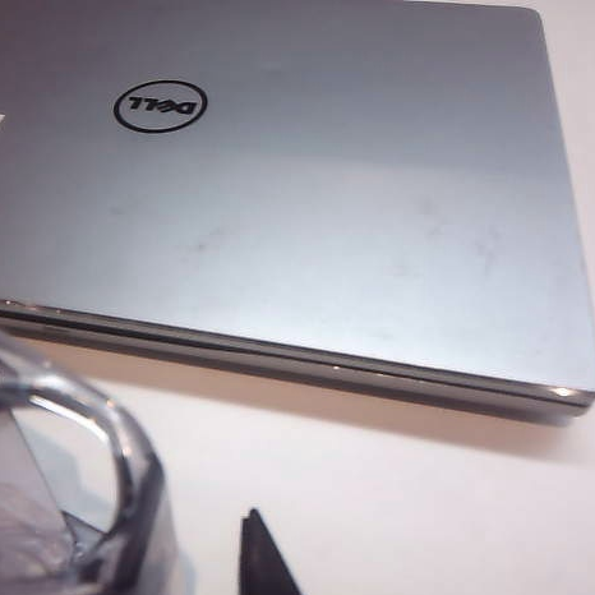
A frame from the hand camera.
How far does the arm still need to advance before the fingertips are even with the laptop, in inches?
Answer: The forward distance from the fingertips along the approach axis to the laptop is 5.5 in.
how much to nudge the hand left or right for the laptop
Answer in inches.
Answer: The arm's lateral step to align the jaws with the laptop is 1.1 in to the right.
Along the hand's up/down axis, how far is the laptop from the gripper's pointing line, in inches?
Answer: From the hand camera's perspective, the laptop is offset from the gripper centerline by 0.3 in up.
